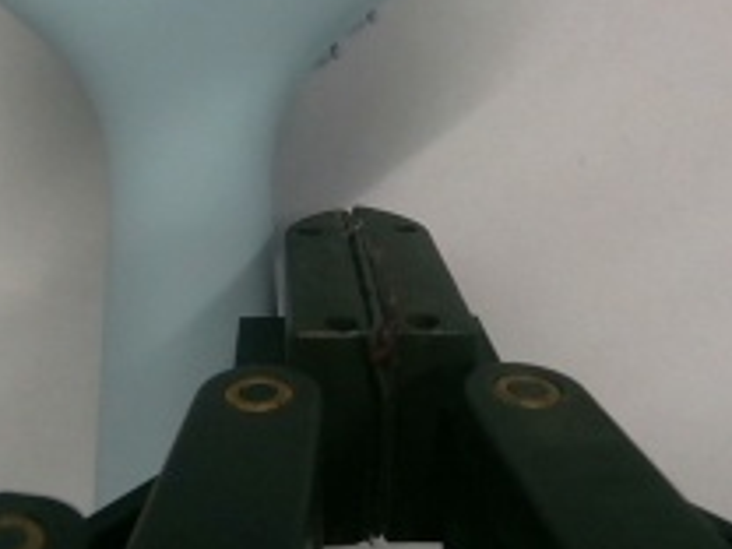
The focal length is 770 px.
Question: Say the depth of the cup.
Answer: I'd need a view that shows the cup, and this one doesn't.

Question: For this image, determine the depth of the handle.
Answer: 9.5 cm from the camera.

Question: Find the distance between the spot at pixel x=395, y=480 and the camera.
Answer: Close to 8.5 cm.

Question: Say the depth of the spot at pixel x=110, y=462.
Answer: Roughly 10.5 cm.

